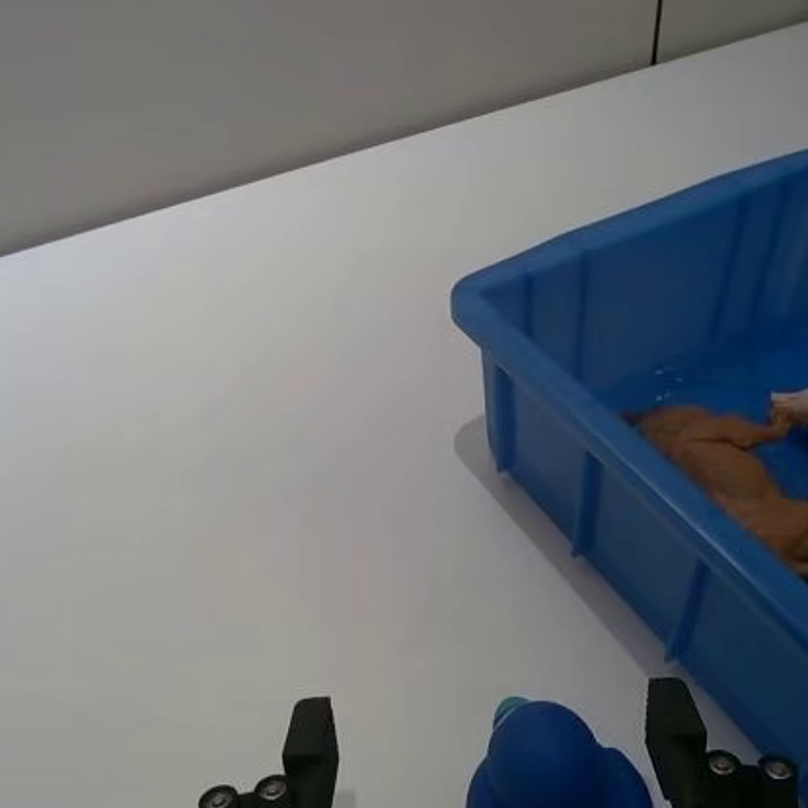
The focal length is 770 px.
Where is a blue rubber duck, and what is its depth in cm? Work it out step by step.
Position in the image: (557, 799)
Edges: (469, 782), (650, 796)
Size in pixels = √((650 − 469)² + (796 − 782)²) = 182 px
Physical size ≈ 4.0 cm
Distance = focal length × physical size ÷ size in pixels = 770 × 4.0 ÷ 182 = 16.9 cm
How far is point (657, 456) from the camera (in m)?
0.181
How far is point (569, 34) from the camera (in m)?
0.511
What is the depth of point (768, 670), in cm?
17.8
